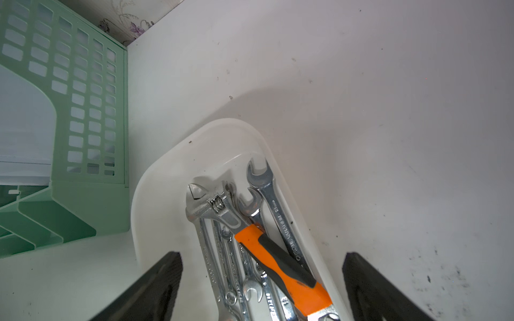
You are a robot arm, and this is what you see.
For a straight-on approach to the green file organizer located at (83, 117), what lateral and vertical repositioning does the gripper need first? Roughly is fine. Use a full sentence. The gripper is lined up with the green file organizer located at (83, 117) once it moves 10 inches left and 1 inch up.
For a straight-on approach to the wrench located at (281, 267), what lateral and vertical repositioning does the gripper need first? Roughly is fine. Use a full sentence. The gripper is lined up with the wrench located at (281, 267) once it moves 1 inch right and 3 inches down.
Fingertips to the storage box located at (156, 178): how far? Roughly is fine. Use a full sentence. Measured at the fingertips, my distance to the storage box located at (156, 178) is 6 inches.
How much approach distance remains between the fingertips and the green file organizer located at (83, 117)? Roughly is fine. Use a full sentence. For the fingertips to be even with the green file organizer located at (83, 117), the arm must advance 8 inches.
